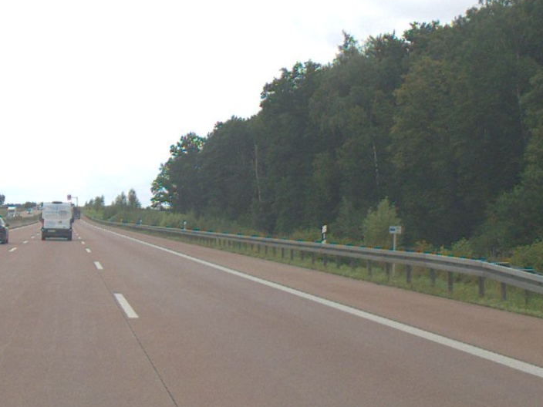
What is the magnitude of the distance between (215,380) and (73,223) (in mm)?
68176

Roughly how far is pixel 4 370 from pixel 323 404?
356 cm

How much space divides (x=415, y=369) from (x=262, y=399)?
9.63 feet

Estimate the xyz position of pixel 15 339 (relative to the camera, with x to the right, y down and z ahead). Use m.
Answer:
(-3.20, 1.63, 15.37)

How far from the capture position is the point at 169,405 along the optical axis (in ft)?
33.3

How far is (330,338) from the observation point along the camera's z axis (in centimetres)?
1639

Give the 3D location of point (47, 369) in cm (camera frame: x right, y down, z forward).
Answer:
(-226, 160, 1241)

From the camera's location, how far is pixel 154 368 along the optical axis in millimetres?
12767

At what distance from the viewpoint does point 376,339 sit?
53.9 feet

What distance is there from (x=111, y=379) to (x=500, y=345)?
5923mm

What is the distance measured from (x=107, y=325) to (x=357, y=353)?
4429 millimetres

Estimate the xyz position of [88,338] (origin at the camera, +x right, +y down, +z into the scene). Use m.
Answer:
(-2.33, 1.65, 15.71)

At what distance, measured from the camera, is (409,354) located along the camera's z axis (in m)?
14.7

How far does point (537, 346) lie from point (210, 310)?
263 inches

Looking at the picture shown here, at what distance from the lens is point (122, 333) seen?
16.5 metres

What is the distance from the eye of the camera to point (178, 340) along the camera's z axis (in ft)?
51.6

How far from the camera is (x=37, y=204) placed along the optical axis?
258 ft

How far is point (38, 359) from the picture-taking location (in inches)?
522
